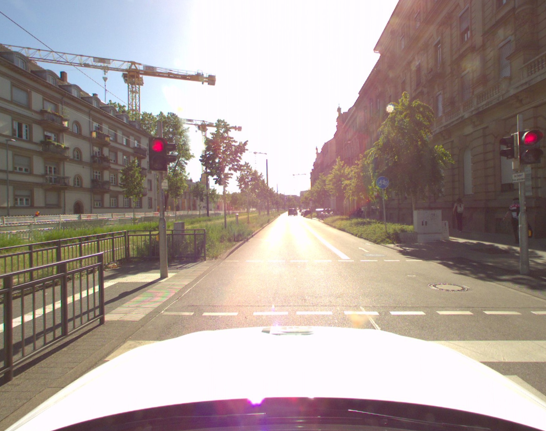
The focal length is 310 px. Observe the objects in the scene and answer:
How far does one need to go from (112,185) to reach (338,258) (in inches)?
1721

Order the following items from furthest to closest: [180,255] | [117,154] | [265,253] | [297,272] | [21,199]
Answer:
[117,154] > [21,199] > [265,253] > [180,255] > [297,272]

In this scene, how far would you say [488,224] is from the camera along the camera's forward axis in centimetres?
1591

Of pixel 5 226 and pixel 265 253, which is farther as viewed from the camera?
pixel 5 226

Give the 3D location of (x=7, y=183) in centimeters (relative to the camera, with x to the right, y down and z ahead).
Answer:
(-2344, -276, 2837)

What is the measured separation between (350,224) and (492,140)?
10.3 metres

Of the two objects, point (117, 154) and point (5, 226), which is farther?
point (117, 154)

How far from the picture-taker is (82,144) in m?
38.7

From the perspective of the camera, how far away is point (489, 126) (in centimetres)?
1557

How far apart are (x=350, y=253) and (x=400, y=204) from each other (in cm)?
2101

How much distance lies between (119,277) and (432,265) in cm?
798

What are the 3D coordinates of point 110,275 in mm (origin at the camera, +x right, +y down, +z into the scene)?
(-3859, 1422, 7641)

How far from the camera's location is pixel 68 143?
36298 mm

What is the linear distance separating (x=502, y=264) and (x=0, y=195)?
3581cm

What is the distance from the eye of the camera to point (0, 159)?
27.9m

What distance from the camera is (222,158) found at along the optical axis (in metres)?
16.7

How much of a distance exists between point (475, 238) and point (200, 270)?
40.5 ft

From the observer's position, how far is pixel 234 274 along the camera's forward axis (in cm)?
754

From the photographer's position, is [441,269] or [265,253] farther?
[265,253]

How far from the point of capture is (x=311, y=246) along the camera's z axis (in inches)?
515

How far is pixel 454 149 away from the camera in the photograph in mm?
19194

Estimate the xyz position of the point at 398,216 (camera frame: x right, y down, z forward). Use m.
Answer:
(11.95, 0.13, 29.36)

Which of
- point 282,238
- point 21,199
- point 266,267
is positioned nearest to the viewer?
point 266,267
